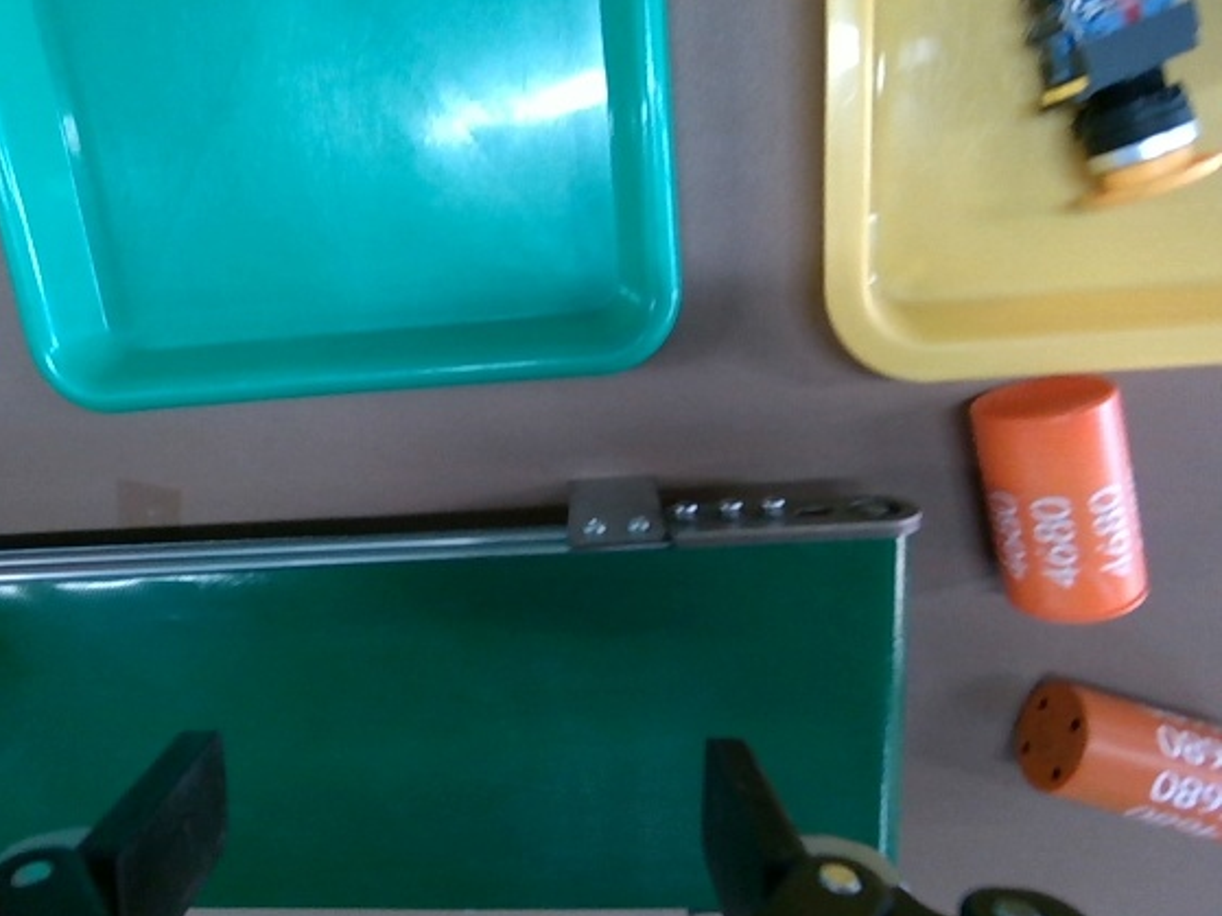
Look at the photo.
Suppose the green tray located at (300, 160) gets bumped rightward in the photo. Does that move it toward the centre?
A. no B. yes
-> B. yes
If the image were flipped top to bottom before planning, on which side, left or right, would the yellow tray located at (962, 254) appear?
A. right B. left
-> A. right
